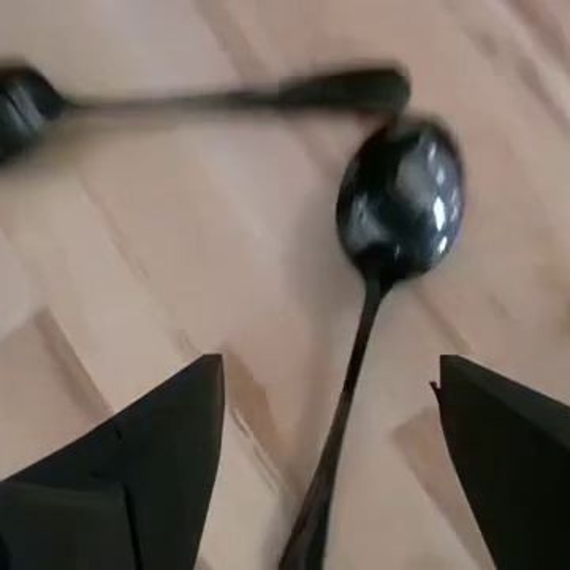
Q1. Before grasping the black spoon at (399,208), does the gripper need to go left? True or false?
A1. False.

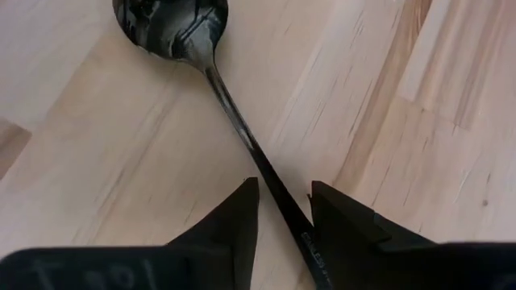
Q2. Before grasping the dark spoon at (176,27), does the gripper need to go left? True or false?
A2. True.

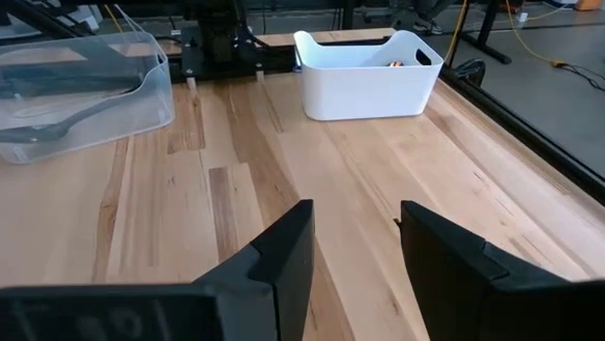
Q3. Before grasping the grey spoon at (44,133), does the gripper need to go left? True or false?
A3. True.

